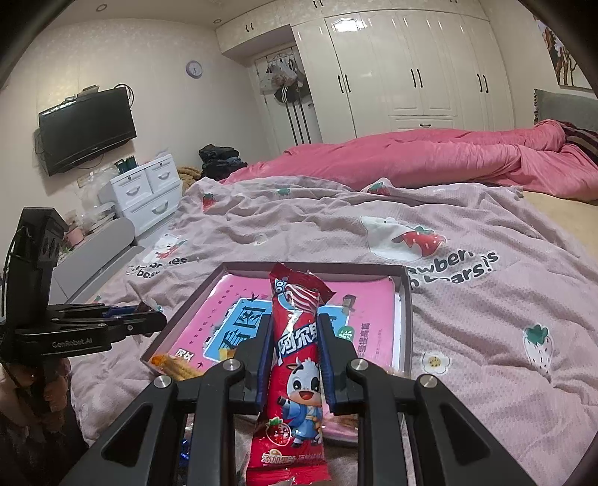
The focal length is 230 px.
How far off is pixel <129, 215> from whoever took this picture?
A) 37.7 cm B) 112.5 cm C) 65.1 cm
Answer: B)
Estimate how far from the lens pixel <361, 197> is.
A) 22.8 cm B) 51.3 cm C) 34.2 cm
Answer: B)
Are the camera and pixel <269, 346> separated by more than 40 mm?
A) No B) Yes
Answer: B)
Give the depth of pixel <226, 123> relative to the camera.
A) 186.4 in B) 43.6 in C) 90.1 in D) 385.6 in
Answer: C)
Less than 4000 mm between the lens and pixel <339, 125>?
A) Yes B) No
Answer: A)
